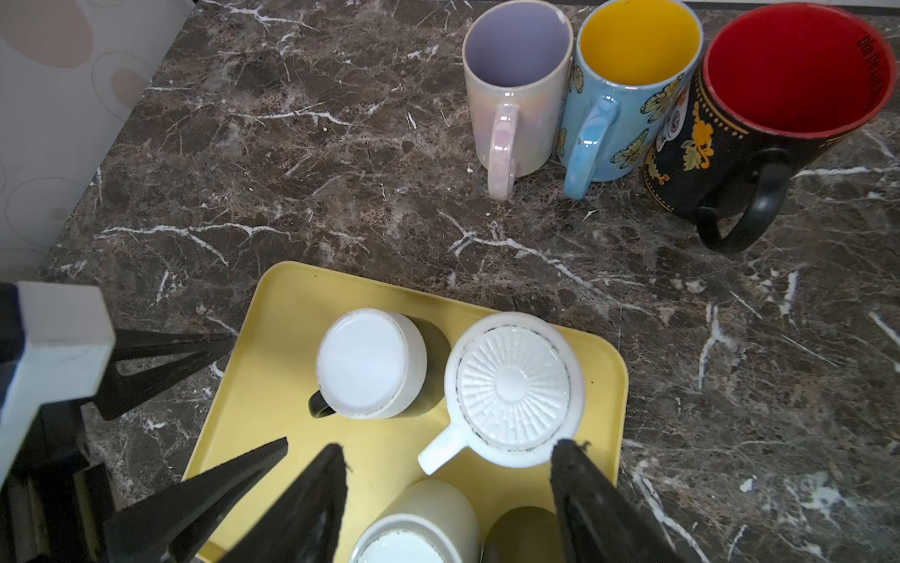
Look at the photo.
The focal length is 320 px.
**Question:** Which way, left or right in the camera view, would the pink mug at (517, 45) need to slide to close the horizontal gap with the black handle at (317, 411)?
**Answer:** Left.

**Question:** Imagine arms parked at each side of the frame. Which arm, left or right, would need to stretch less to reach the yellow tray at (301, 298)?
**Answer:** Left.

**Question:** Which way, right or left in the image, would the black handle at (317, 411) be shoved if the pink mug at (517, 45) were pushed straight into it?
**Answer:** Left.

